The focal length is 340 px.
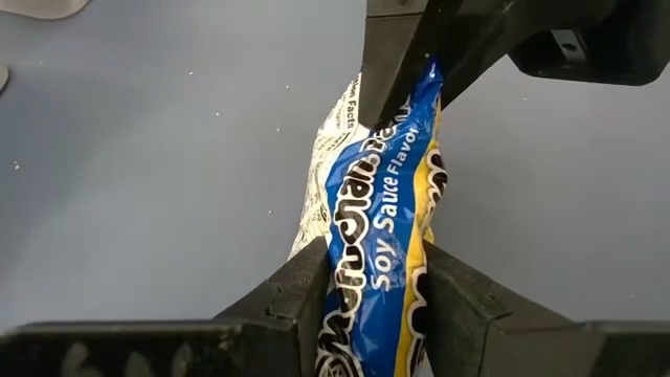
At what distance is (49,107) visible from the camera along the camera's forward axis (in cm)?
22.8

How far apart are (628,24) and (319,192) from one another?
0.416 ft

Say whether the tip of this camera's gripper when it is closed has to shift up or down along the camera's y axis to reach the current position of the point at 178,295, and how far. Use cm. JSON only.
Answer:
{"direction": "down", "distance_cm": 3.5}

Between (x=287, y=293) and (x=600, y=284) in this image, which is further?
(x=600, y=284)

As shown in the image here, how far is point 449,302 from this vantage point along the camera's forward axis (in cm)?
7.2

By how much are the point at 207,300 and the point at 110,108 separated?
153mm

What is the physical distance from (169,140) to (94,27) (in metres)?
0.135

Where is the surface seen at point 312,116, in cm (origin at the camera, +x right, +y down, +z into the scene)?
(-1.7, -5.1, 22.9)

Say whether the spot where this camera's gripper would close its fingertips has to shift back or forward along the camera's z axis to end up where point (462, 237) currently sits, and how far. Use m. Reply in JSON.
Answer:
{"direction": "forward", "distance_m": 0.083}

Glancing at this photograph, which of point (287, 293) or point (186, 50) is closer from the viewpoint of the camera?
point (287, 293)

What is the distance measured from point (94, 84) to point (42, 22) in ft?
0.286

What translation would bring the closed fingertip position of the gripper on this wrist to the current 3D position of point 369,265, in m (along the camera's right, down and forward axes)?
(-0.003, -0.002, -0.029)

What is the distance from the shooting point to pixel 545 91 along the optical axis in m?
0.243

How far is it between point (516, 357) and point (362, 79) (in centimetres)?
8.9

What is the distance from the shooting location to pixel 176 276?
17.9 cm

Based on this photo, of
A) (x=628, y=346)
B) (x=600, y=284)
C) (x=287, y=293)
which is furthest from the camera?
(x=600, y=284)

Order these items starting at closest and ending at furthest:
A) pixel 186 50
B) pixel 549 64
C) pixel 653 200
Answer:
pixel 549 64
pixel 653 200
pixel 186 50

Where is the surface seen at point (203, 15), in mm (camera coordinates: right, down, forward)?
(-109, -144, 274)

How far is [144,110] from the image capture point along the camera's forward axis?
22.8 centimetres

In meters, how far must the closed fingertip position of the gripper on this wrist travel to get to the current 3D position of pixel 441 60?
0.066

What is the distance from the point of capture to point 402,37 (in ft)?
0.327

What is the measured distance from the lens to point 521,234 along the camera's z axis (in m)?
0.194

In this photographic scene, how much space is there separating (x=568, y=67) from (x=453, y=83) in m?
0.083

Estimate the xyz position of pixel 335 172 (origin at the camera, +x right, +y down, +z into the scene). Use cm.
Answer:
(-0.1, -0.6, 10.1)

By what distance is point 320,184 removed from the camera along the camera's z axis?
10.4 cm

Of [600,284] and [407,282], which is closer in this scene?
[407,282]

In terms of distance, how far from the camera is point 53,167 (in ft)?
0.680
